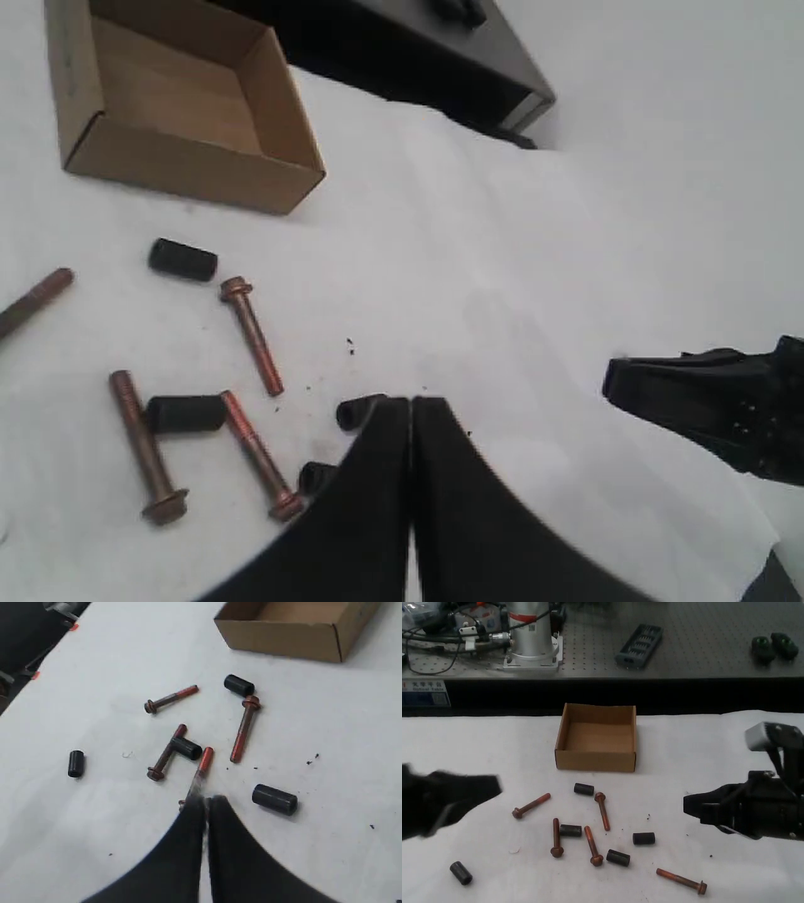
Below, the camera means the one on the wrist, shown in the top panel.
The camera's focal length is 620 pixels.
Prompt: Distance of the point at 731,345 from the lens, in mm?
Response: Around 781mm.

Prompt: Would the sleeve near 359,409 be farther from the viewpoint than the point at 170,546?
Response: yep

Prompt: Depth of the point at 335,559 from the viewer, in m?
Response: Looks like 0.07m.

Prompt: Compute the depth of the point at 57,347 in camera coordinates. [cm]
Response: Roughly 29cm.

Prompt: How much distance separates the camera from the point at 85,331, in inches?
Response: 12in, roughly.

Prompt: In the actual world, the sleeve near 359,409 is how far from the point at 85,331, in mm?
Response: ~155mm

